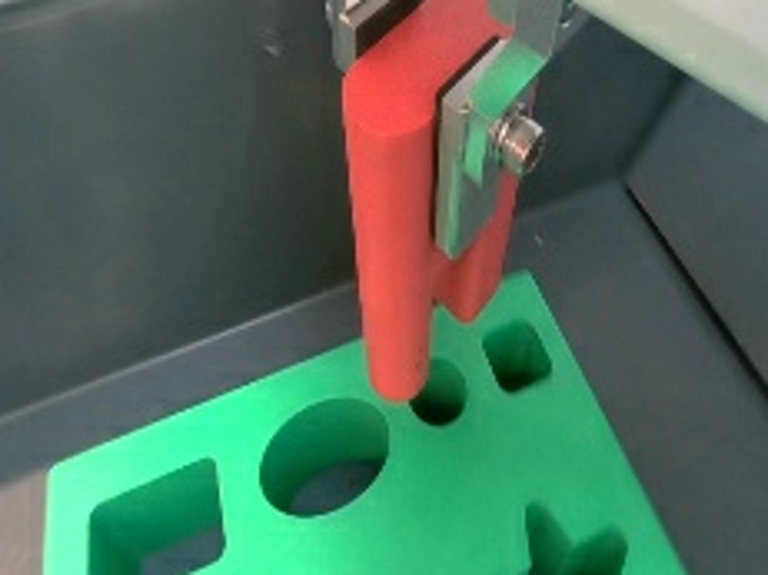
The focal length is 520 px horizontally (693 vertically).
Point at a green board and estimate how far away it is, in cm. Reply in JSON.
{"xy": [507, 480], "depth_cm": 21.0}
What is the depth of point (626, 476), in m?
0.21
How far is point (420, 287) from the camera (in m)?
0.14
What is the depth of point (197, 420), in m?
0.23
